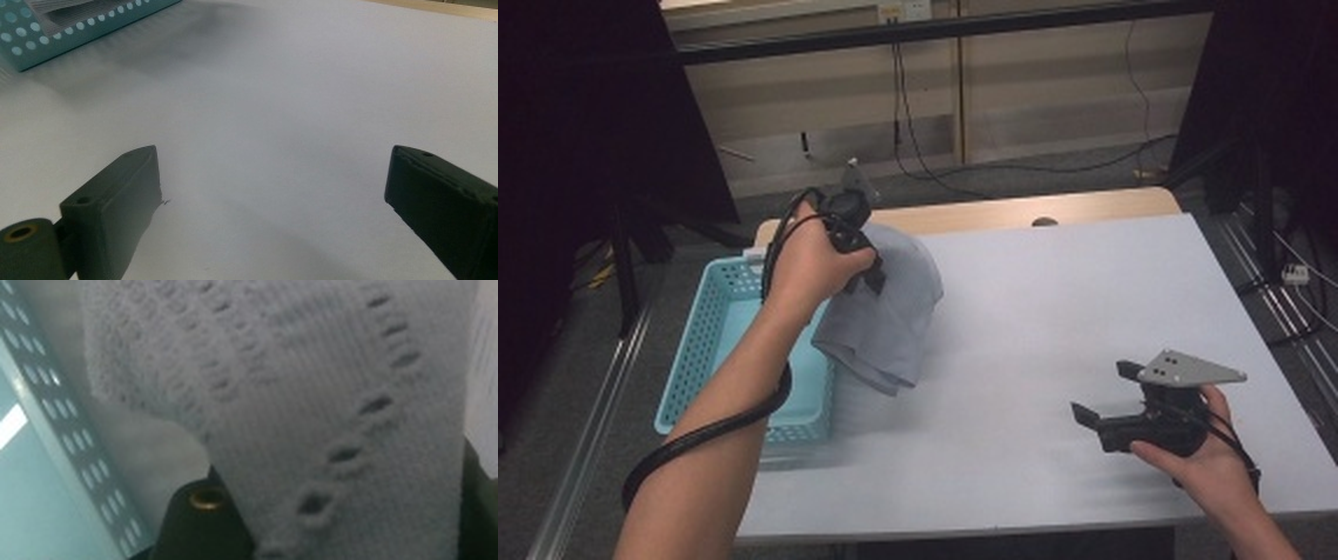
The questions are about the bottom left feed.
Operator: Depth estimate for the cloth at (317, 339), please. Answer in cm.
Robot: 6.7 centimeters
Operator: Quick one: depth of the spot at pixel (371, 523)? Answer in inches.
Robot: 2.7 inches
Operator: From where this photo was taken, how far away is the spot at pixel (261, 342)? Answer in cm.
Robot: 6.8 centimeters
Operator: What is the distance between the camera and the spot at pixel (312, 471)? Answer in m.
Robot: 0.069 meters
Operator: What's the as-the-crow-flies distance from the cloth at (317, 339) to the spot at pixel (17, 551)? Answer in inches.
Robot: 9.1 inches
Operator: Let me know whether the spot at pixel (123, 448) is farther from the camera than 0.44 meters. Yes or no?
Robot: no
